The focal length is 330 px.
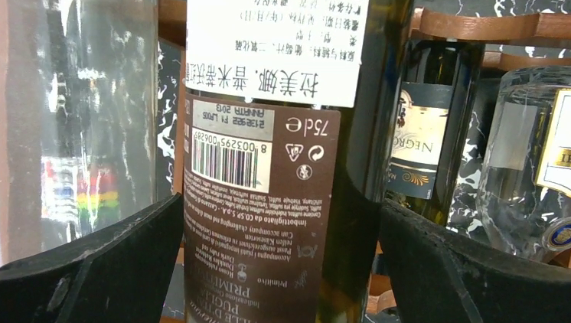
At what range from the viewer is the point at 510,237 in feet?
1.04

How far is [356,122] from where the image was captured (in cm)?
8.9

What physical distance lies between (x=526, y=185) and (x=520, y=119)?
0.197ft

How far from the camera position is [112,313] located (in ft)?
0.28

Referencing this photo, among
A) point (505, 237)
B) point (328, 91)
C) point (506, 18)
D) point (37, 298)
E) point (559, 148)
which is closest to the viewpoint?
point (37, 298)

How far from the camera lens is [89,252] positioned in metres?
0.08

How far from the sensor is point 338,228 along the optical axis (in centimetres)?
9.7

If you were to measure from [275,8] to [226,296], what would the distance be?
8.3cm

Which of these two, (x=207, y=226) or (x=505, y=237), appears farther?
(x=505, y=237)

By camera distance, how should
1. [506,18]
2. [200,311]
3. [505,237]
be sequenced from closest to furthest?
[200,311] < [506,18] < [505,237]

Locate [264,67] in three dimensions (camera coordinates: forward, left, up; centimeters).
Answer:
(8.3, 0.5, 2.4)

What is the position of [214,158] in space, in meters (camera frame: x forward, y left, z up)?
(0.094, 0.020, 0.001)

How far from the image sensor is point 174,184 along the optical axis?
39.0cm

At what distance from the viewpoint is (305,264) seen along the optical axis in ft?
0.31

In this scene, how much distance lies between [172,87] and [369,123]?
0.37 m

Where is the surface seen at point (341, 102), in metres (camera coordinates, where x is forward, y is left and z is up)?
(0.085, -0.014, 0.015)

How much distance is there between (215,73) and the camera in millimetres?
89

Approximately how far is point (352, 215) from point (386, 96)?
3.6 cm

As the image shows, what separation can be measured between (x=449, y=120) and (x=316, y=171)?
0.24m

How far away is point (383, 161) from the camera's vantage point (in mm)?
107

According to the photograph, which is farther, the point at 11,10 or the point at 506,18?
the point at 506,18

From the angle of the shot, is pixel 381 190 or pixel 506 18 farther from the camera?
pixel 506 18
